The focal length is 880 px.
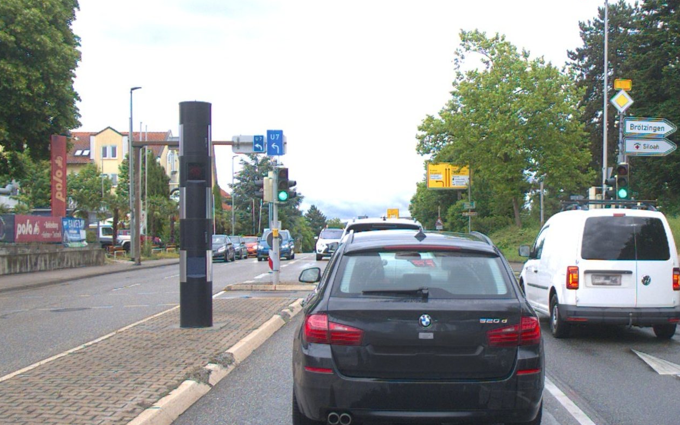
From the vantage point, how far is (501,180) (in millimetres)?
55572

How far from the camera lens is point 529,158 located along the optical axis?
55.8 meters

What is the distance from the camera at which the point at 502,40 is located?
181 ft

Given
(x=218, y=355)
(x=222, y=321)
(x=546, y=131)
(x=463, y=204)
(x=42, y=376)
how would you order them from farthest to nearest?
(x=463, y=204)
(x=546, y=131)
(x=222, y=321)
(x=218, y=355)
(x=42, y=376)

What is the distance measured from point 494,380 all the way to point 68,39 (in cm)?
3946

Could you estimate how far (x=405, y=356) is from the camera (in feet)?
18.4

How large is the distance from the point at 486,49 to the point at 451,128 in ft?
19.3

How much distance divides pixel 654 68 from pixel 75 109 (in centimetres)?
3801

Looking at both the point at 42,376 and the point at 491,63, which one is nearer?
the point at 42,376

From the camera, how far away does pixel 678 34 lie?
56.5 metres

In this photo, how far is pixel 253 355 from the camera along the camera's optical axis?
34.0ft

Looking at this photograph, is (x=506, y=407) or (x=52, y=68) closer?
(x=506, y=407)

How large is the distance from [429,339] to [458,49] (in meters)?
51.5

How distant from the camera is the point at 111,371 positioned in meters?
8.49

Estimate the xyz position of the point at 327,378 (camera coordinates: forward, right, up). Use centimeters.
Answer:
(560, -8, -101)

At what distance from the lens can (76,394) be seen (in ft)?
24.2

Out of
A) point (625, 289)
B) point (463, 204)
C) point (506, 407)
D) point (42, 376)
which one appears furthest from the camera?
point (463, 204)

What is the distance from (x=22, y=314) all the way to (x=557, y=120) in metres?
42.5

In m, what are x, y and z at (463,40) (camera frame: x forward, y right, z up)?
(55.19, 7.85, 10.36)

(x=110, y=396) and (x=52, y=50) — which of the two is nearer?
(x=110, y=396)

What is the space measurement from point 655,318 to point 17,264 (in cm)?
2540

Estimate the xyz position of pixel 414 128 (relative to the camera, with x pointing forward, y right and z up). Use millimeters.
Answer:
(59082, 5008, 5394)

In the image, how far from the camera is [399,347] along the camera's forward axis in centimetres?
558
